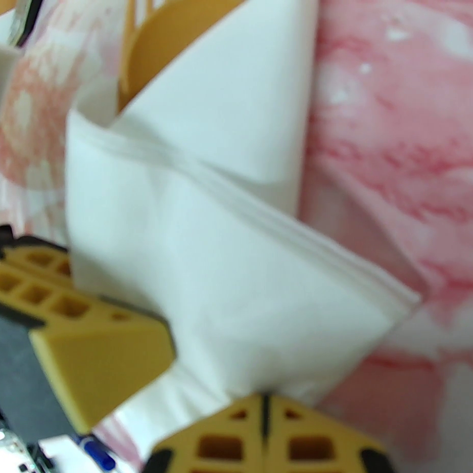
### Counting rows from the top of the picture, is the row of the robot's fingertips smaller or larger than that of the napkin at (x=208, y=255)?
Larger

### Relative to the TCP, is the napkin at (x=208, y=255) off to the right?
Nope

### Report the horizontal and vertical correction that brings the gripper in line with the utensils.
Left by 3.8 cm / up by 9.4 cm

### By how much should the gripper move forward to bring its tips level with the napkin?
1.2 cm

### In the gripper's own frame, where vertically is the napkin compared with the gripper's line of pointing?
Up by 4.7 cm

